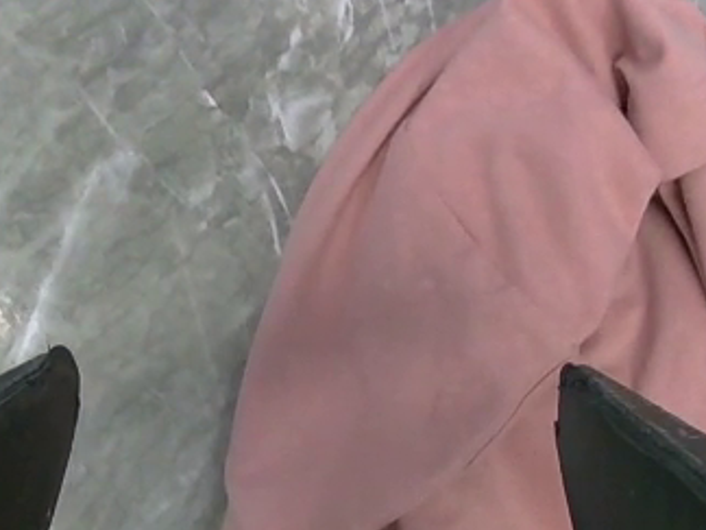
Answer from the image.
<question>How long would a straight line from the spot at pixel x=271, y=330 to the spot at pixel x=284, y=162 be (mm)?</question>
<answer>65 millimeters</answer>
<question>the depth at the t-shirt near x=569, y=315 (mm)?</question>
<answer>264 millimeters</answer>
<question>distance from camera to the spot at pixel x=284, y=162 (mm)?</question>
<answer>313 millimeters</answer>
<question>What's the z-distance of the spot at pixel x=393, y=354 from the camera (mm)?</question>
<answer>273 millimeters</answer>
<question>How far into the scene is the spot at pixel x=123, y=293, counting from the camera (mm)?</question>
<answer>291 millimeters</answer>
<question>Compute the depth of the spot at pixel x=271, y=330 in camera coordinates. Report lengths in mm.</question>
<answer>285 millimeters</answer>
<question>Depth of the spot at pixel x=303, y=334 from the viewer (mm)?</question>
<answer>282 millimeters</answer>
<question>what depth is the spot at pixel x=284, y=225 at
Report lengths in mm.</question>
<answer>311 millimeters</answer>
